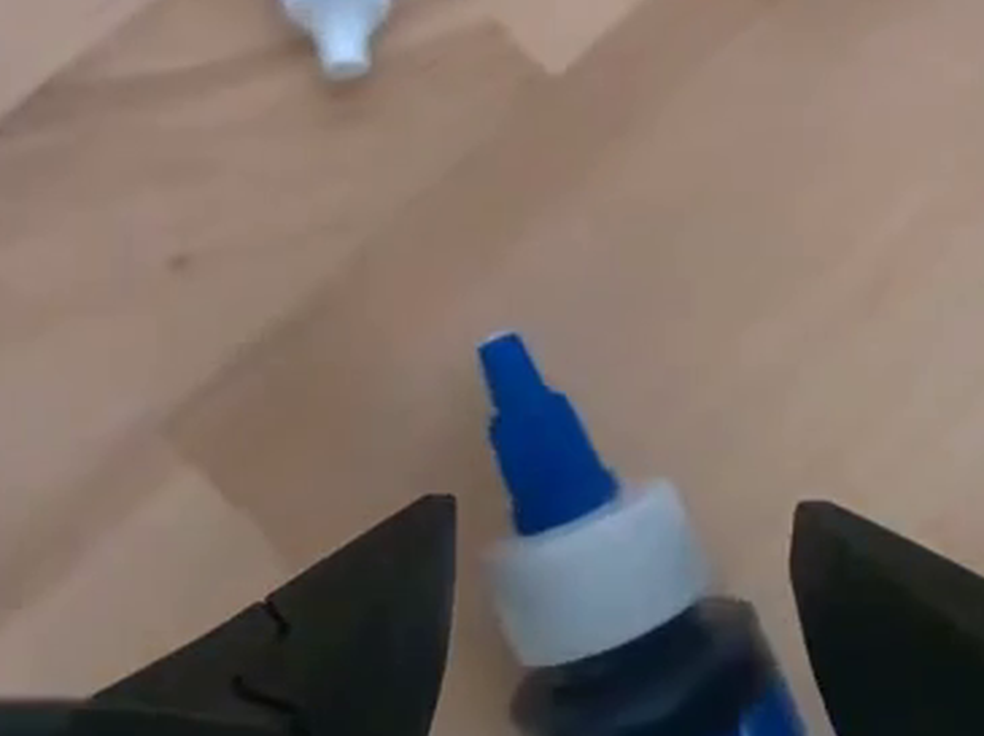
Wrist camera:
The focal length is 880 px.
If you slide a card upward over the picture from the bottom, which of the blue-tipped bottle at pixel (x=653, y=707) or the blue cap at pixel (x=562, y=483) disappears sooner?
the blue-tipped bottle
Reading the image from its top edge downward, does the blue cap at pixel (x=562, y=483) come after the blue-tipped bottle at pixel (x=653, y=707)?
no
